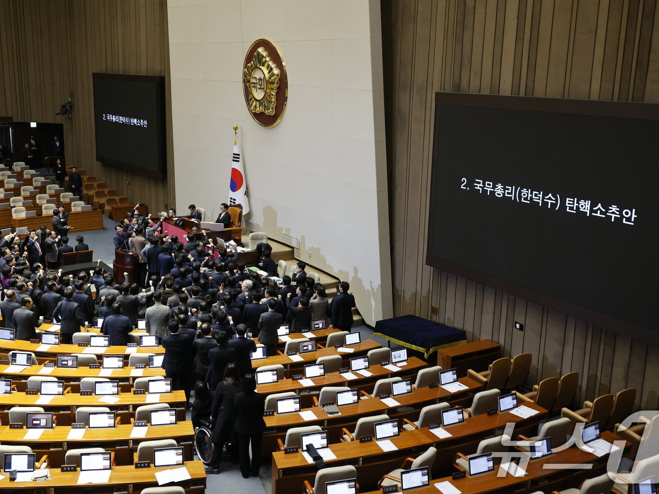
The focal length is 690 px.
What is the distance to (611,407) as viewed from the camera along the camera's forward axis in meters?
8.05

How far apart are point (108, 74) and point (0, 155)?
623 centimetres

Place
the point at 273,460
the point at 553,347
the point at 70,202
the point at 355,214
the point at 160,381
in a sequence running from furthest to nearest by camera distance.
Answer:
the point at 70,202 → the point at 355,214 → the point at 553,347 → the point at 160,381 → the point at 273,460

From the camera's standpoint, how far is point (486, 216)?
10.1m

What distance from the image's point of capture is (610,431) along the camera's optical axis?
7.98 m

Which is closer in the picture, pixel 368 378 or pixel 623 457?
pixel 623 457

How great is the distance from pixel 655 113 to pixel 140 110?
14432mm

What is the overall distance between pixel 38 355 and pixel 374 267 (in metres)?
5.63

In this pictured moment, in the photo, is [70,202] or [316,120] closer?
[316,120]

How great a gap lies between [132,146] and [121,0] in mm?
4145

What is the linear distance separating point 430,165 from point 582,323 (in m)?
3.55

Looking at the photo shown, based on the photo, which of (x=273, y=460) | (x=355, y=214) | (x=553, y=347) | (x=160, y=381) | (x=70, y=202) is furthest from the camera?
(x=70, y=202)

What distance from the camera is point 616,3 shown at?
323 inches

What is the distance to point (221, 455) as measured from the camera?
300 inches

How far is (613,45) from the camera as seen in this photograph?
27.2 ft

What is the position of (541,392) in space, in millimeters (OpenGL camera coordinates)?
(2609, -1785, -8478)

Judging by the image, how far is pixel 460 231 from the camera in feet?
34.6

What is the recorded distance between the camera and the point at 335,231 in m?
13.1

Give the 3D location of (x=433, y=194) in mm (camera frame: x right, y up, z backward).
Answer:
(1657, 835, -10973)

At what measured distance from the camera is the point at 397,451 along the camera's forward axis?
6995mm

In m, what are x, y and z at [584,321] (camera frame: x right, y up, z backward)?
(3.32, -0.97, -8.98)

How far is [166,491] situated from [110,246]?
13.0m

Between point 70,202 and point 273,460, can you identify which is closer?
point 273,460
